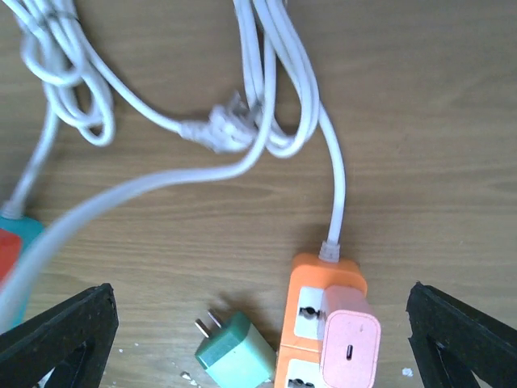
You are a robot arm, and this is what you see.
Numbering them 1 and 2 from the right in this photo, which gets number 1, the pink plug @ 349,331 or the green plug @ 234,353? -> the pink plug
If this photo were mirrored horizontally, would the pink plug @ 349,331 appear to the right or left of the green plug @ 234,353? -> left
